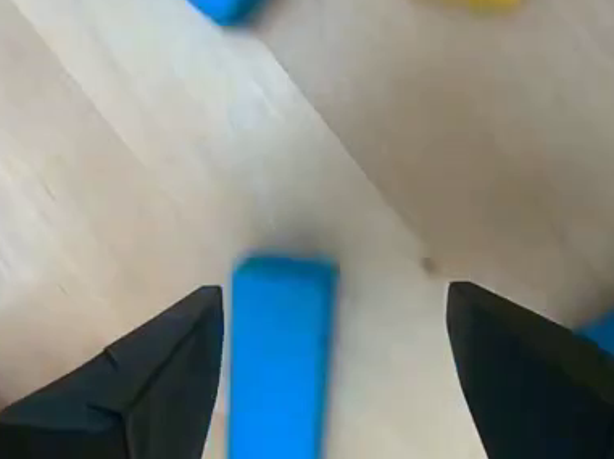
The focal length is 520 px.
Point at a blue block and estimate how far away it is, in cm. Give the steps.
Location: (282, 287)
Opposite edges: (231, 378), (325, 382)
Span in the image = √((325 - 231)² + (382 - 378)²) = 94 px
Real span ≈ 2.4 cm
Depth = focal length × real span / span in the image = 520 × 2.4 / 94 = 13.3 cm
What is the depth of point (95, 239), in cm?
14.9
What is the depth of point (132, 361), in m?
0.069
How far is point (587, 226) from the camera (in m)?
0.116
